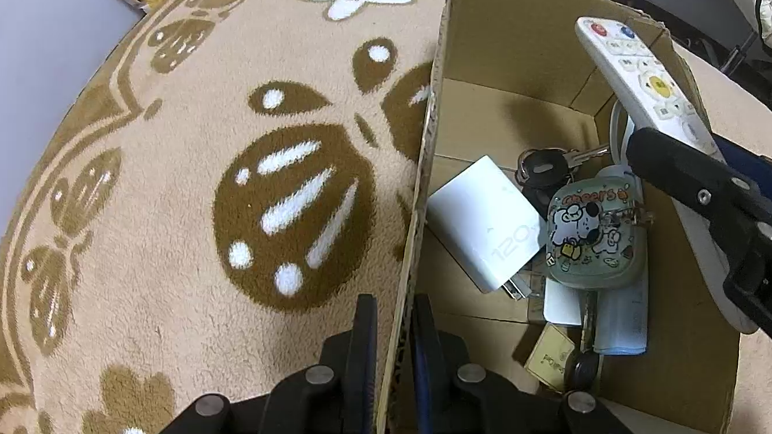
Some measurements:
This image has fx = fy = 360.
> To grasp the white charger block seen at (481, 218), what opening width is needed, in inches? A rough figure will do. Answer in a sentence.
The white charger block seen at (481, 218) measures 2 in across.
